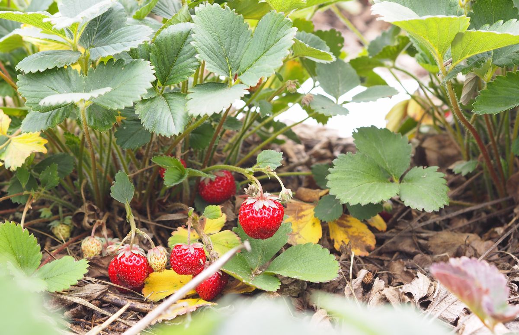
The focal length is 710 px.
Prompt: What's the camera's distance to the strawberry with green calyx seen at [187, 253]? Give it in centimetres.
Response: 44.1 cm.

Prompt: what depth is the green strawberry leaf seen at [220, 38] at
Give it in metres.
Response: 0.444 m.

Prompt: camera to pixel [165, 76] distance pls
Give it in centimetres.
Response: 45.3 cm.

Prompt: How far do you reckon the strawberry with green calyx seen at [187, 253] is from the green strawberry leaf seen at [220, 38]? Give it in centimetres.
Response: 13.5 cm.

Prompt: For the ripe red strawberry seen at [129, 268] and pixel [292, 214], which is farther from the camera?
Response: Pixel [292, 214].

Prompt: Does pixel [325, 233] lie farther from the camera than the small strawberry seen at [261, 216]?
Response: Yes.

